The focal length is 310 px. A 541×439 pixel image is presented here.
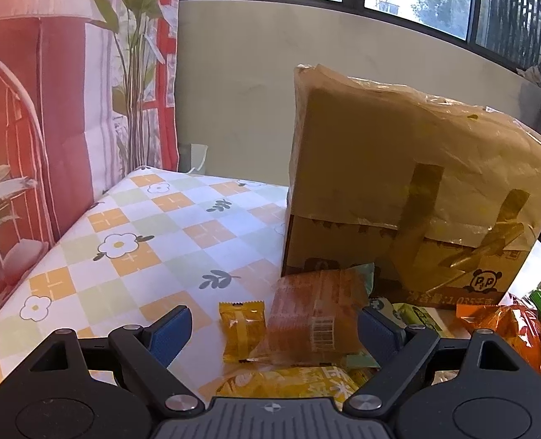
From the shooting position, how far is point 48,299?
271 millimetres

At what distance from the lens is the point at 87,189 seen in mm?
484

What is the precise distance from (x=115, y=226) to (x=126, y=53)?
14.01 inches

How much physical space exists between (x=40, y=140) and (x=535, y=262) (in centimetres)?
86.0

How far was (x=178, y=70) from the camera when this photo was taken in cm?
131.7

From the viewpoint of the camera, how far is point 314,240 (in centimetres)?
29.5

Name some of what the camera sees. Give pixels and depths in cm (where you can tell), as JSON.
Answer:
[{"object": "printed backdrop", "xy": [7, 121]}, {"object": "small yellow packet", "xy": [241, 330], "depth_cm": 26.7}, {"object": "clear brown packet", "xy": [316, 317]}, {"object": "tall taped cardboard box", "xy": [404, 204], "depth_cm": 26.4}]

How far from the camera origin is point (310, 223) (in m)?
0.29

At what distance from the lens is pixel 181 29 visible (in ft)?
4.00

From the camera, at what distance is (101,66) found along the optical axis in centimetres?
43.9

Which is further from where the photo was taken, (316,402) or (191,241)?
(191,241)

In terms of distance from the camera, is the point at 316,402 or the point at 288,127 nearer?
the point at 316,402

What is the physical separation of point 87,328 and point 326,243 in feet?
0.82

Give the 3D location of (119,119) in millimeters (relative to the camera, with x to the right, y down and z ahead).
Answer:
(-300, -202, 547)

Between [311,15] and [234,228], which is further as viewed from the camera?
[311,15]

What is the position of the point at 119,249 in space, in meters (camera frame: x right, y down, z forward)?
(-0.193, 0.036, 0.364)

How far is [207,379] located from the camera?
0.759 feet

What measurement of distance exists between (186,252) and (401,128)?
28.0 centimetres
